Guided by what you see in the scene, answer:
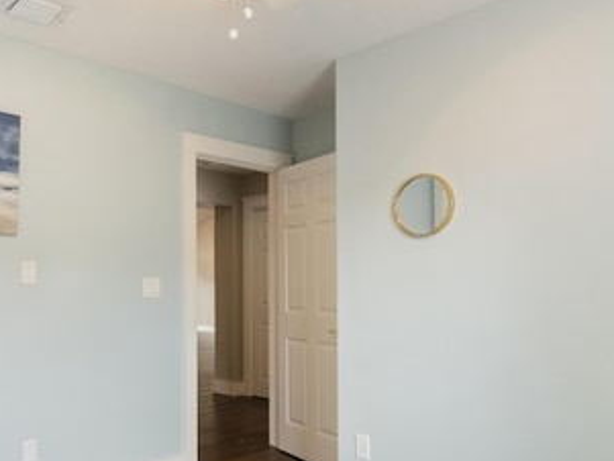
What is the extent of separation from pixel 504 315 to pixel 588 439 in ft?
1.89

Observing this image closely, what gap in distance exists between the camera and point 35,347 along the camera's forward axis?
2.57 m

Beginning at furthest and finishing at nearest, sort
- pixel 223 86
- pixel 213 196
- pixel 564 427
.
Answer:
pixel 213 196
pixel 223 86
pixel 564 427

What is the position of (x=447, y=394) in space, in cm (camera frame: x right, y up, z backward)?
(65, -79, -260)

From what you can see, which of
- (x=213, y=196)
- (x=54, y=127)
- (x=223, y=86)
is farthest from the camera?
(x=213, y=196)

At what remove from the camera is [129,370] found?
298 cm

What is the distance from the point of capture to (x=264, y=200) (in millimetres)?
6065

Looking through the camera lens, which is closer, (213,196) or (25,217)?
(25,217)

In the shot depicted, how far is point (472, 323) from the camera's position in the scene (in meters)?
2.57

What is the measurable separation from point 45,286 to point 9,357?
0.41 meters

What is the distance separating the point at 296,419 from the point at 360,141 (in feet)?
6.45

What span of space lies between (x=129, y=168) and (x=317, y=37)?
1.25 metres

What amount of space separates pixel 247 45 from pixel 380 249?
125cm

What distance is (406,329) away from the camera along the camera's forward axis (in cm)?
277

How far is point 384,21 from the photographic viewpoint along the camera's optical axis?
278cm

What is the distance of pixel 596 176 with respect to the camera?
2357 millimetres

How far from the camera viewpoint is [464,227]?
8.73 feet

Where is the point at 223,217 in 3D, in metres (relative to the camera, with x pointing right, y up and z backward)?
(-1.03, 0.13, -6.40)

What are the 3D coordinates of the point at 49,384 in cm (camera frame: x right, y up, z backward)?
(-136, -81, -260)

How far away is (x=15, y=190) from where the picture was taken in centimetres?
256

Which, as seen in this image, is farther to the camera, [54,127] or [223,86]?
[223,86]

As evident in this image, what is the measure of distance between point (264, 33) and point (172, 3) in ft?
1.67

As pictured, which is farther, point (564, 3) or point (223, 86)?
point (223, 86)
